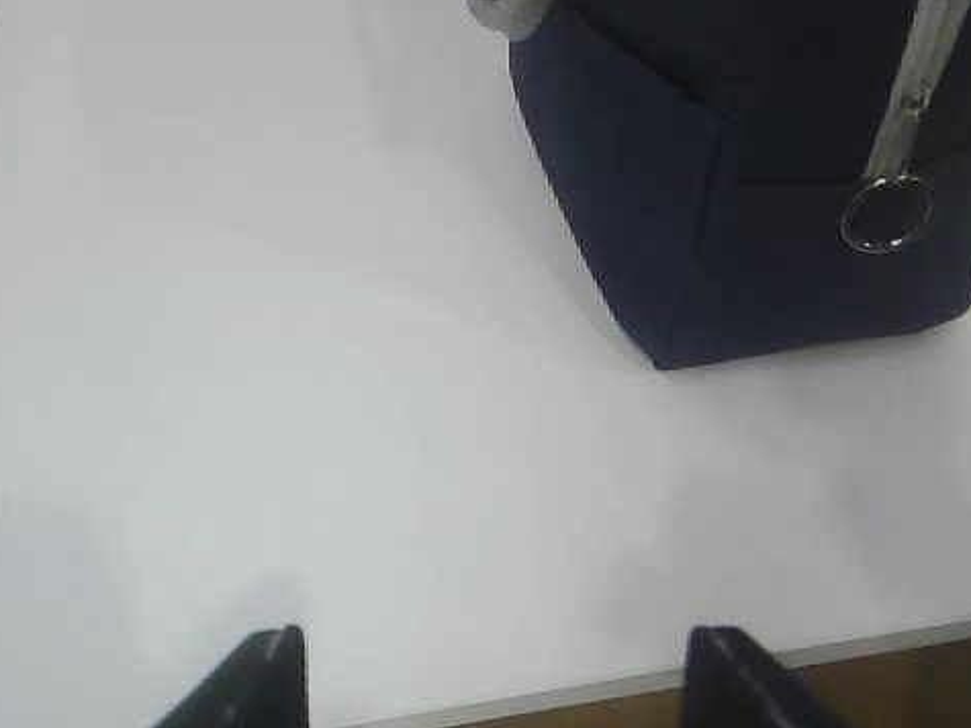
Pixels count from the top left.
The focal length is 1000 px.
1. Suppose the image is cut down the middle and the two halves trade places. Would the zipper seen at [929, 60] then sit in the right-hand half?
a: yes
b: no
b
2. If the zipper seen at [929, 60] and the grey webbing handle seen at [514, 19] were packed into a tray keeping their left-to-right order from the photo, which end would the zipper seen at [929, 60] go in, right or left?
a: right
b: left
a
